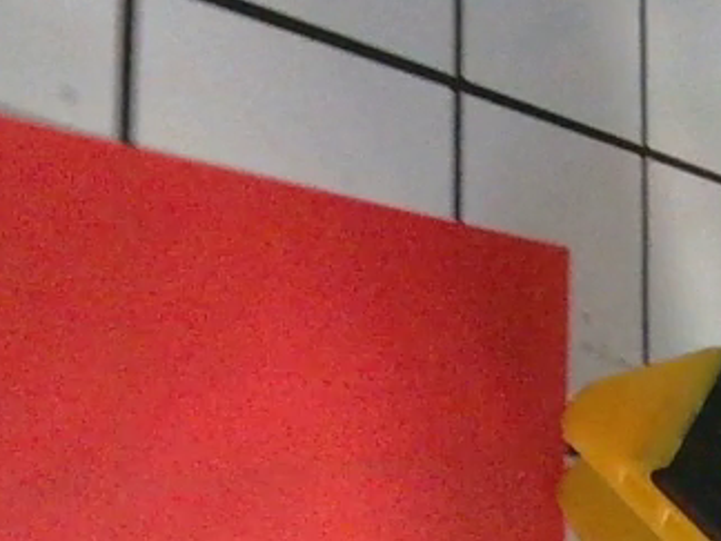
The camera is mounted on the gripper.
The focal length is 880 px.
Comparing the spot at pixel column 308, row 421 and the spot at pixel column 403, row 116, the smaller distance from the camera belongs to the spot at pixel column 308, row 421.
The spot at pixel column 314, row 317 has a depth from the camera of 200 mm.
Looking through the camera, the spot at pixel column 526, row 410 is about 254 mm away.
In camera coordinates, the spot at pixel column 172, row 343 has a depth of 173 mm.
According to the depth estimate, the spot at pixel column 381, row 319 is 215 mm from the camera.
